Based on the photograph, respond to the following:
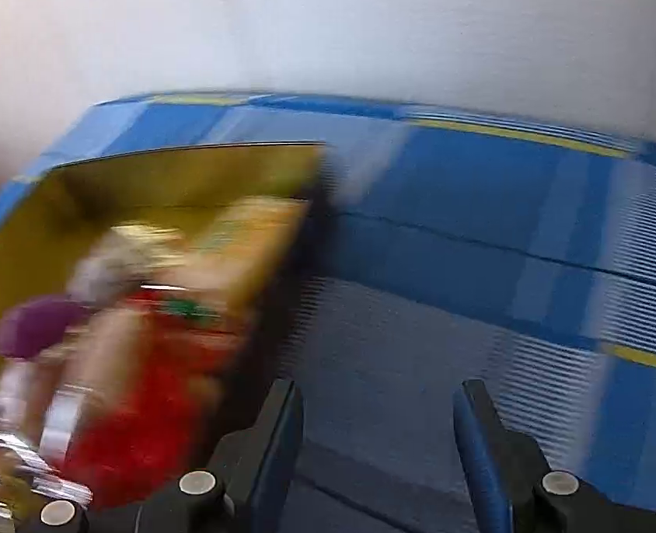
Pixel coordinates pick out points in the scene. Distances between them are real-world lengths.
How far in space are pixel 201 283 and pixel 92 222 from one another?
0.220 metres

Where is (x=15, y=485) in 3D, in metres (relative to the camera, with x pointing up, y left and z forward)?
(-0.095, 0.141, 0.161)

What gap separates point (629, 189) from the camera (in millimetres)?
268

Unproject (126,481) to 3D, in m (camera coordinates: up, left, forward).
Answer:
(-0.089, 0.087, 0.174)

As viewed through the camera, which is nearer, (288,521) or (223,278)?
(288,521)

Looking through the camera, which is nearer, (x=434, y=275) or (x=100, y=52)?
(x=434, y=275)

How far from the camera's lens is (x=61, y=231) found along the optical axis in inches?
15.69

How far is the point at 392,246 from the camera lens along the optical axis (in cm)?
28.9

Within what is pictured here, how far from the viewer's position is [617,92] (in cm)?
30.1

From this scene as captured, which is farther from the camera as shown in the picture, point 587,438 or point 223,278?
point 223,278

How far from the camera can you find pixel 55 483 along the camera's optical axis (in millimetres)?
158

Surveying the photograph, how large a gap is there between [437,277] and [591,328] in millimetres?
90

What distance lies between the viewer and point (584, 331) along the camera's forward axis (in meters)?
0.213

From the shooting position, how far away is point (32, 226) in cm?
36.8

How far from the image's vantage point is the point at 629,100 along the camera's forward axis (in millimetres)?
300

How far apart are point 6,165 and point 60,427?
145.4cm

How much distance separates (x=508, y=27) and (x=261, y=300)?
0.278 metres

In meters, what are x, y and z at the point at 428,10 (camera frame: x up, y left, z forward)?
(0.208, -0.077, 0.341)

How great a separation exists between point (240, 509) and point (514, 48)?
36.7cm

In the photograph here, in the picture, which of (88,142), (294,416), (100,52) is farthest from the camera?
(100,52)

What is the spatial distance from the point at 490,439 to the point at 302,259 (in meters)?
0.191

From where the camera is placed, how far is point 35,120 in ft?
2.911

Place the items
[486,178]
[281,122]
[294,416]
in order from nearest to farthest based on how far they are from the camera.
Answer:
[294,416], [486,178], [281,122]
